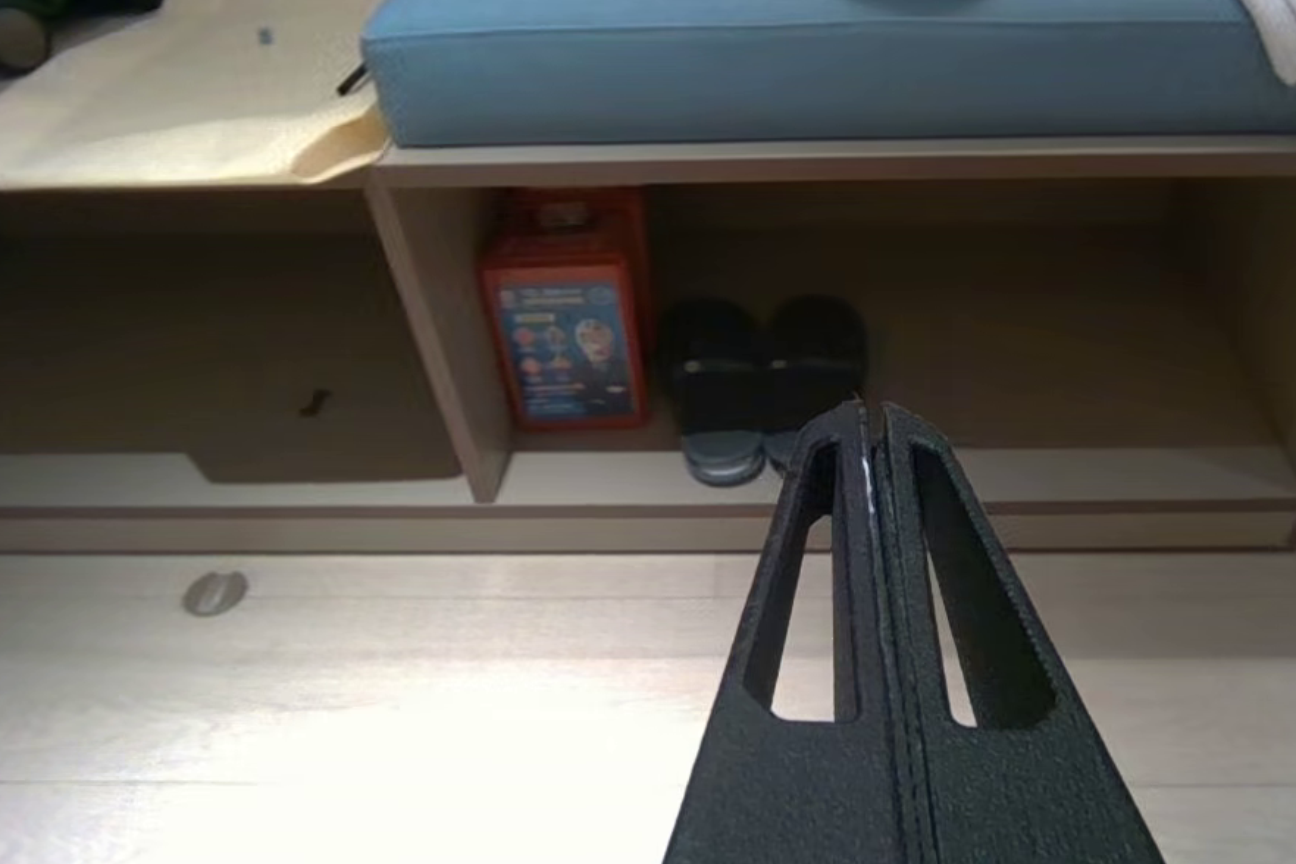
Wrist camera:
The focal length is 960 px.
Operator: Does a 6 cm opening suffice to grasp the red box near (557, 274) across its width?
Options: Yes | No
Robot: No
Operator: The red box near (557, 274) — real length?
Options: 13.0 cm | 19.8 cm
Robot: 19.8 cm
